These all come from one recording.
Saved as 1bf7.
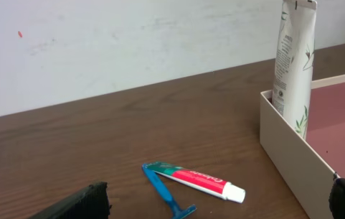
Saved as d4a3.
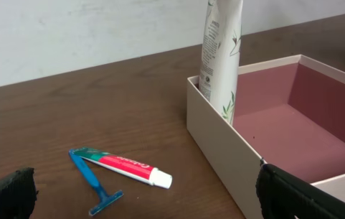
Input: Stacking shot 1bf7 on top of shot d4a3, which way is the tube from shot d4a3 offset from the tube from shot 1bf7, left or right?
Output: left
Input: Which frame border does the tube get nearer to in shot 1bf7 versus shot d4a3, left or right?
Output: right
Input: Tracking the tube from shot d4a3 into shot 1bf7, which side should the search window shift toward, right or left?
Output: right
